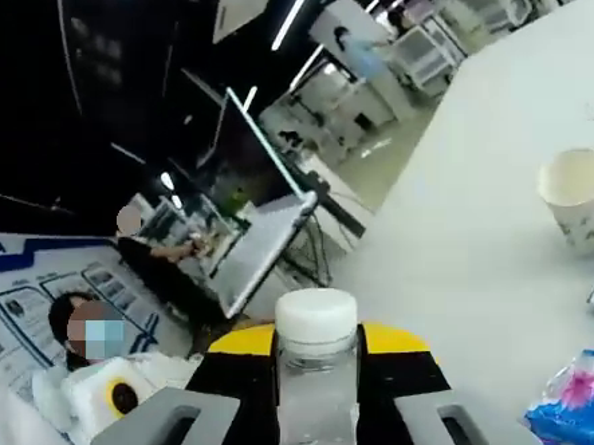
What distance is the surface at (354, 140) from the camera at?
4.590 m.
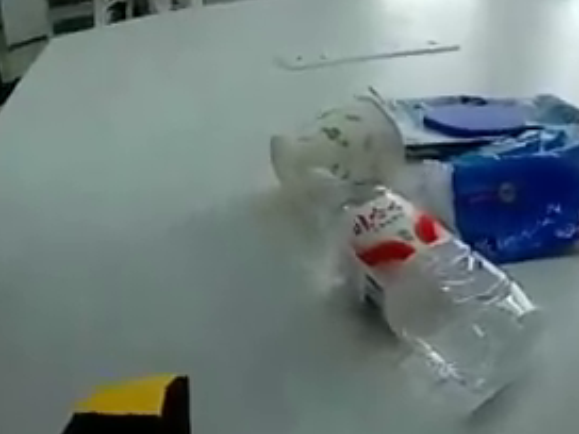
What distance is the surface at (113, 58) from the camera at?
0.736 m.
